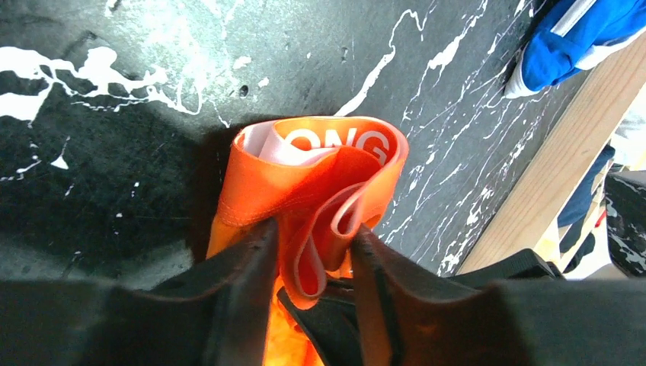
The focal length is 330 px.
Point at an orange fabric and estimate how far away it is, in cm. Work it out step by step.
Location: (315, 168)
Opposite edges: (231, 153), (359, 224)
Apparent span = √((359 − 231)² + (224 − 153)²) = 146 px
Actual span ≈ 5.6 cm
Depth = focal length × actual span / apparent span = 330 × 5.6 / 146 = 12.7 cm
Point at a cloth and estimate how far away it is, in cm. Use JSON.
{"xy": [588, 28], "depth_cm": 22.1}
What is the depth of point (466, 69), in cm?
20.9
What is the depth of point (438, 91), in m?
0.200
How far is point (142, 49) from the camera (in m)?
0.097
